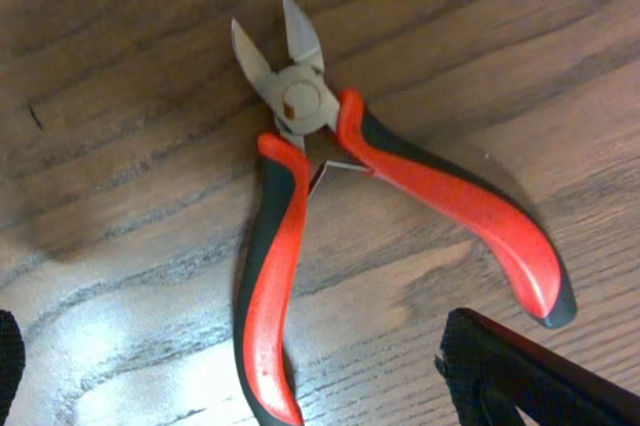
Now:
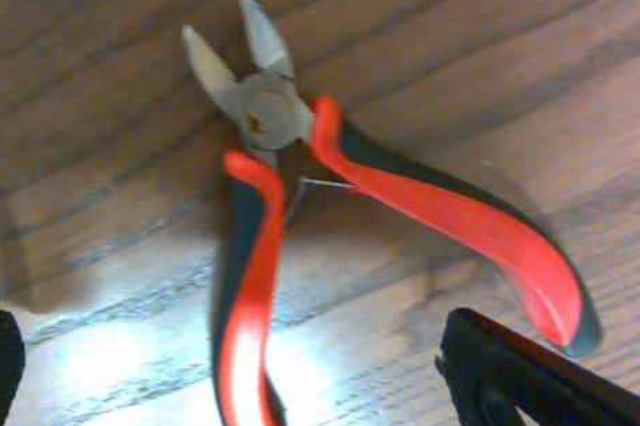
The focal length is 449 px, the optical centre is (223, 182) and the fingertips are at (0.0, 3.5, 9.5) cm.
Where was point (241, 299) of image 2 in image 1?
[266, 273]
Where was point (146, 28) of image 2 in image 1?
[192, 19]
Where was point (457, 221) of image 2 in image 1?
[458, 205]
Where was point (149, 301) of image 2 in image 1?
[178, 268]
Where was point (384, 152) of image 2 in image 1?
[398, 140]
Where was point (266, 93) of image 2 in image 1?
[300, 83]
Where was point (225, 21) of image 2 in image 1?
[264, 17]
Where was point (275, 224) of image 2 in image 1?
[300, 202]
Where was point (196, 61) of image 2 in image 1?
[239, 51]
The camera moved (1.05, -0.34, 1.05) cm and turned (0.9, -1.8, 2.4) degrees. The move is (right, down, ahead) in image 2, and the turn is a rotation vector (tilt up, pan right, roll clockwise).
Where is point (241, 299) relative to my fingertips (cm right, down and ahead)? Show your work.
Match in image 1: (266, 273)
Lens distortion: small
With the camera's turn undone = (266, 273) rotated by (-0.9, 1.8, -2.4) degrees = (284, 279)
Shift in x = 284 - 241 = 43 px
Pixels from centre = 284 - 223 = 61 px
Depth = (focal length * move right - pixels from centre * move ahead) / shift = (449 * 1.05 - 61 * 1.05) / 43 = (471.45 - 64.05) / 43 = 407.4 / 43 = 9.5 cm
Right of the camera = (x - centre x) * depth / focal length = (241 - 223) * 9.5 / 449 = 0.4 cm
Down from the camera = (y - centre y) * depth / focal length = (299 - 182) * 9.5 / 449 = 2.5 cm
Offset = (right, down, depth) - fingertips = (0.4, 2.5, 9.5) - (0.0, 3.5, 9.5) = (0.4, -1.0, 0.0) cm
Is that point where the fingertips would close? yes
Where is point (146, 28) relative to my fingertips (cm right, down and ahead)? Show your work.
Match in image 1: (192, 19)
Lens distortion: small
With the camera's turn undone = (192, 19) rotated by (-0.9, 1.8, -2.4) degrees = (200, 28)
Shift in x = 200 - 146 = 54 px
Pixels from centre = 200 - 223 = -23 px
Depth = (focal length * move right - pixels from centre * move ahead) / shift = (449 * 1.05 - (-23) * 1.05) / 54 = (471.45 - (-24.15)) / 54 = 495.6 / 54 = 9.2 cm
Right of the camera = (x - centre x) * depth / focal length = (146 - 223) * 9.2 / 449 = -1.6 cm
Down from the camera = (y - centre y) * depth / focal length = (28 - 182) * 9.2 / 449 = -3.2 cm
Offset = (right, down, depth) - fingertips = (-1.6, -3.2, 9.2) - (0.0, 3.5, 9.5) = (-1.6, -6.7, -0.3) cm
Is that point where the fingertips would close? no
